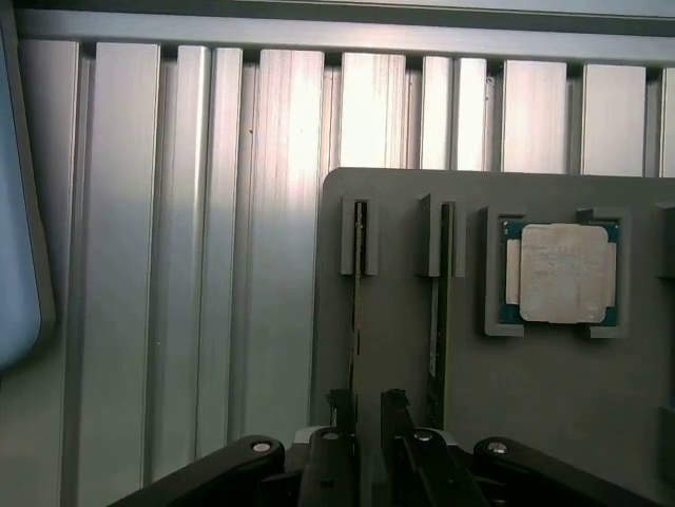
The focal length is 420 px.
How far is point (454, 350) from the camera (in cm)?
19.2
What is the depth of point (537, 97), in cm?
20.3
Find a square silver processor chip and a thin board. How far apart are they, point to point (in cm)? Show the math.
Square silver processor chip: pixel (565, 271), depth: about 18.0 cm
Thin board: pixel (437, 306), depth: about 18.0 cm
Gap across the image: about 5.9 cm
Depth gap = 18.0 - 18.0 = 0.0 cm
Straight-line distance = sqrt(gap across the image^2 + depth gap^2) = sqrt(5.9^2 + 0.0^2) = 5.9 cm
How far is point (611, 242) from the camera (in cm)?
18.2
